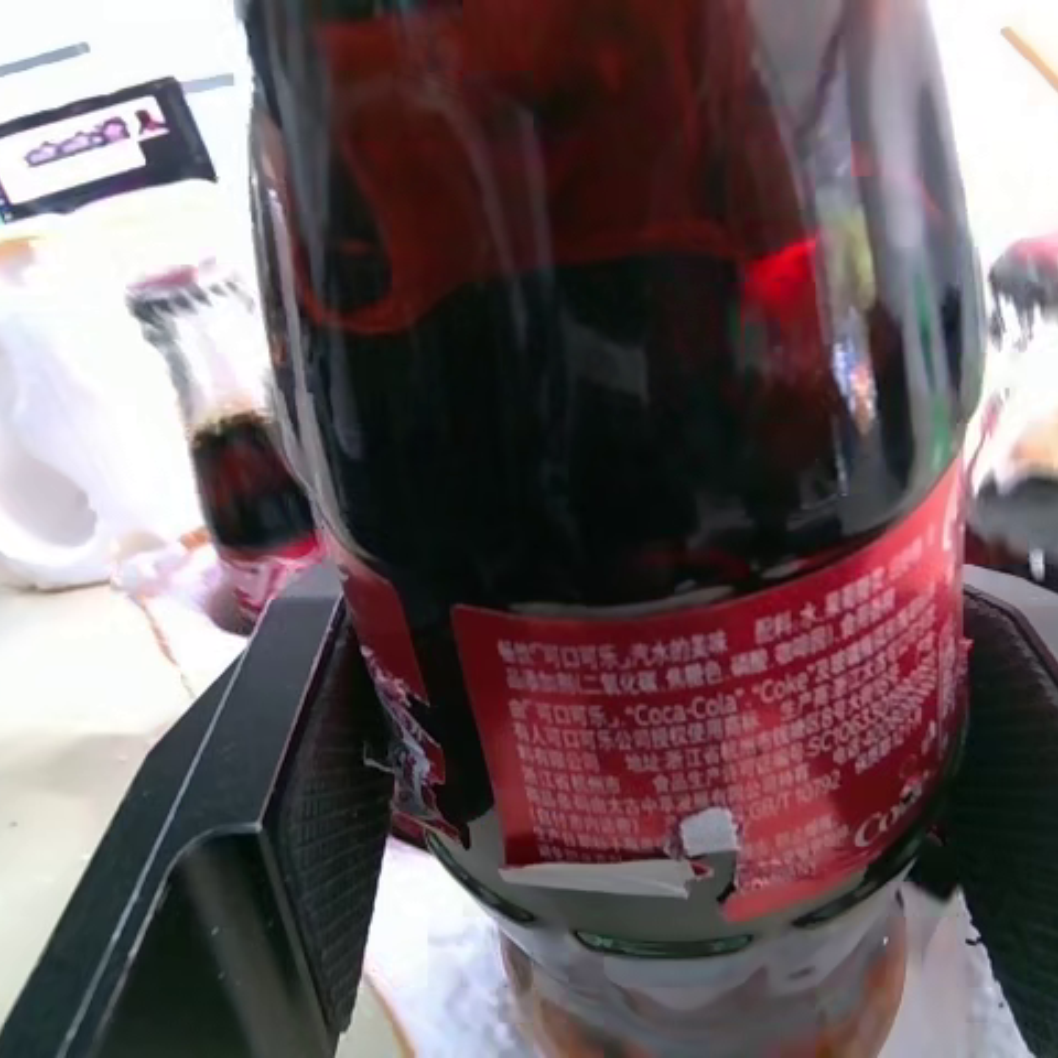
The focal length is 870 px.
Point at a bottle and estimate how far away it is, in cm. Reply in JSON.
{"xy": [668, 607], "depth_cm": 5.2}
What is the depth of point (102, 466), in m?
0.427
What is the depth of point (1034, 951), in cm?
6.5
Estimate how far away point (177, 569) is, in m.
0.269
